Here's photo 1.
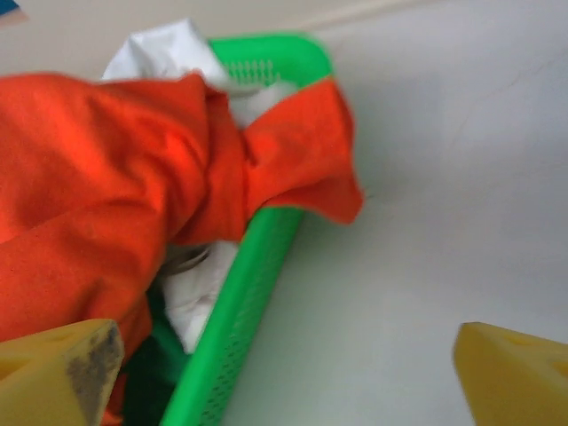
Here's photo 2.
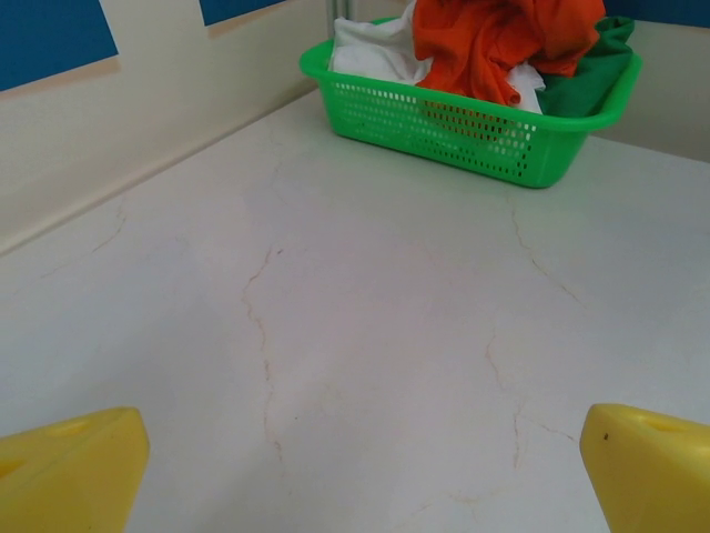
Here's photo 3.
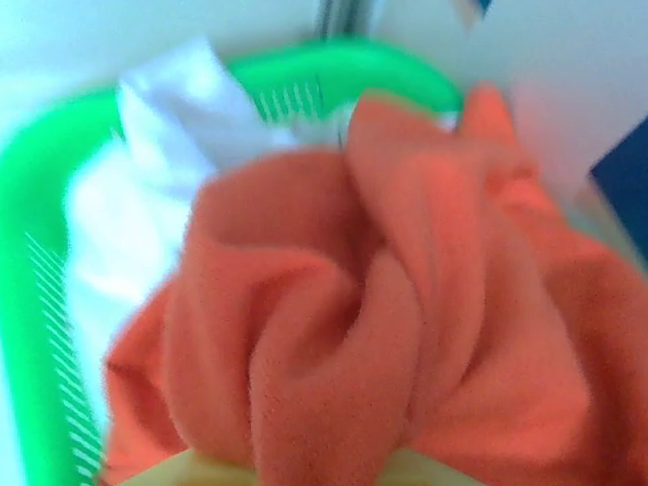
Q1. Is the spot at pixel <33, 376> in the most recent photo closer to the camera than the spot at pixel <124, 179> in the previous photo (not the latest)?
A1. Yes

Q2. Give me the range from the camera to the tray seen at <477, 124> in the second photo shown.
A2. 45.6 cm

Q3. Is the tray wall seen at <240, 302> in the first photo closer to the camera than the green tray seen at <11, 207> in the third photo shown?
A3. Yes

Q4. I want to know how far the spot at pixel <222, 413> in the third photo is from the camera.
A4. 7.7 cm

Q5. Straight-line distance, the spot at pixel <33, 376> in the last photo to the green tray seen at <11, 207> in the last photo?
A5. 8.6 cm

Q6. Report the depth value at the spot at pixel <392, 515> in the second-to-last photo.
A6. 24.9 cm

